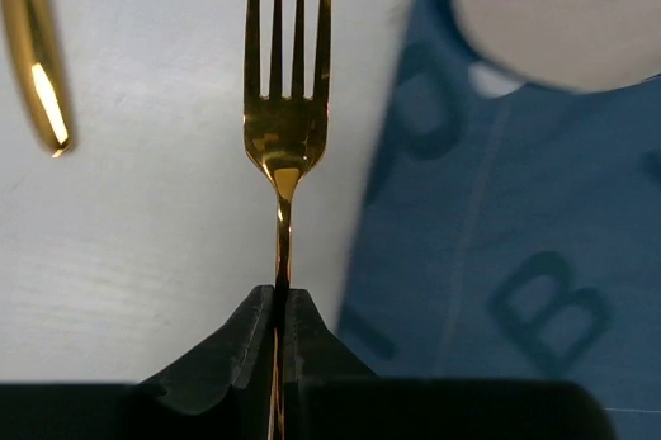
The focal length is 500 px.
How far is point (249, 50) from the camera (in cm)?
13.8
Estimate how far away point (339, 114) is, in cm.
21.4
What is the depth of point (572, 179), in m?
0.228
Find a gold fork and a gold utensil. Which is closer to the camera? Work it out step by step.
Gold fork: at (284, 119), depth ≈ 13.9 cm
Gold utensil: at (33, 42), depth ≈ 19.6 cm
Comparison: 13.9 < 19.6
Answer: gold fork
